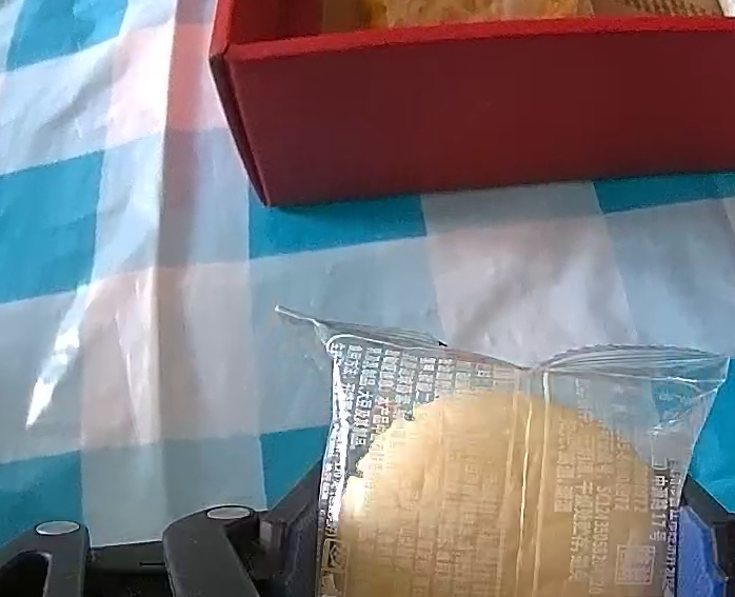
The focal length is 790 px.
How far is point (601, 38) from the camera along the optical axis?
0.18 m

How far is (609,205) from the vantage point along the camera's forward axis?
238 millimetres

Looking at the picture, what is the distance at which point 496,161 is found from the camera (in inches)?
9.07

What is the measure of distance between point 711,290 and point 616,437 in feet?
0.40

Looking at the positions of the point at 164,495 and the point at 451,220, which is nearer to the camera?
the point at 164,495

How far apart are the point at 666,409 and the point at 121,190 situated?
0.20m

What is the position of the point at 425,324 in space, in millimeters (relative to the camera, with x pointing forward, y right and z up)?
(226, 17, -8)

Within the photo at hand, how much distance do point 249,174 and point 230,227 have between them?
2.1 cm

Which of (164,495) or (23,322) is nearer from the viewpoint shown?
(164,495)

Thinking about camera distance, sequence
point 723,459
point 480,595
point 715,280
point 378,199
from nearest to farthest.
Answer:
1. point 480,595
2. point 723,459
3. point 715,280
4. point 378,199

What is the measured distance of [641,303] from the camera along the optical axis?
22.2cm

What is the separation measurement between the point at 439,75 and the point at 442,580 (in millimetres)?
130

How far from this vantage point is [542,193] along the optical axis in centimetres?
24.2

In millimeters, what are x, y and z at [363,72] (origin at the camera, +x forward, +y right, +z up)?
(194, -2, 57)

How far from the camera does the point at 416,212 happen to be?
0.794 ft

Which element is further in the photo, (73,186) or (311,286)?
(73,186)

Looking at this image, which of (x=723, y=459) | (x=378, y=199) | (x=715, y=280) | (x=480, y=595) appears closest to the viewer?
(x=480, y=595)

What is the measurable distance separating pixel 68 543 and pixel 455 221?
170 millimetres

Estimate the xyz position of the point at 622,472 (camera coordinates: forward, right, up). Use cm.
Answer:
(11.7, 3.9, -2.7)

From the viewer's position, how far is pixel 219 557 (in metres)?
0.09

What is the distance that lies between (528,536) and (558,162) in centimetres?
14.7

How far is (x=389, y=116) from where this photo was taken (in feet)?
0.69

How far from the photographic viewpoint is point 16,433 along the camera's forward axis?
222mm
